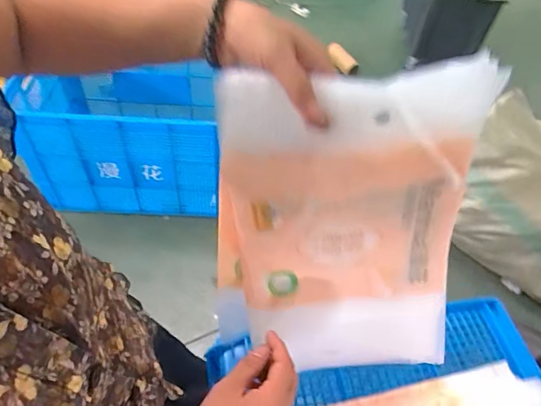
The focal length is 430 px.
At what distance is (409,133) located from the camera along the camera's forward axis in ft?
1.231

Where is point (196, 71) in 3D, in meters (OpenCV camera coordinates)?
(-0.295, -0.524, 1.742)

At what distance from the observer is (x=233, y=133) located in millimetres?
416

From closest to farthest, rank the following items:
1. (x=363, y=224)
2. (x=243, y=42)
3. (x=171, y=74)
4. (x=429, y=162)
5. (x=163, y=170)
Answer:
(x=243, y=42) → (x=429, y=162) → (x=363, y=224) → (x=163, y=170) → (x=171, y=74)

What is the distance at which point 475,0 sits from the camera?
2.246 meters

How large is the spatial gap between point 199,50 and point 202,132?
3.360 ft

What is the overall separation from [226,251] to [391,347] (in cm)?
24.0

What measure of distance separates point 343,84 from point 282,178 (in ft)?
0.380

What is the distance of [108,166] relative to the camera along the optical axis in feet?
5.009

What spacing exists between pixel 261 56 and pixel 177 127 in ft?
3.517

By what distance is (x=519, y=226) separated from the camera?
4.930 feet

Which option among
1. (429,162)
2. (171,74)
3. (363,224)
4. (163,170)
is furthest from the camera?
(171,74)

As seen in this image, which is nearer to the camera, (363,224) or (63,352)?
(63,352)

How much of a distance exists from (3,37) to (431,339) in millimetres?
540

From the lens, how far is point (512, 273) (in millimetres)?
1571

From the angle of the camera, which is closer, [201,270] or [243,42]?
[243,42]

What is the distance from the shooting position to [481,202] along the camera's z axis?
4.917 feet

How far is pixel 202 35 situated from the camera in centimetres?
36.9

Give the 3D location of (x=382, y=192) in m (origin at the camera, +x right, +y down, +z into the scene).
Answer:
(0.110, -0.010, 0.425)

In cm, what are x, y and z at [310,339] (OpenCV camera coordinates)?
(5.2, 17.8, 55.6)

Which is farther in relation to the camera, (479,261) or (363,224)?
(479,261)

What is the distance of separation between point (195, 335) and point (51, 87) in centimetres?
122.3

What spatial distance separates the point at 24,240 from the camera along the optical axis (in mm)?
266
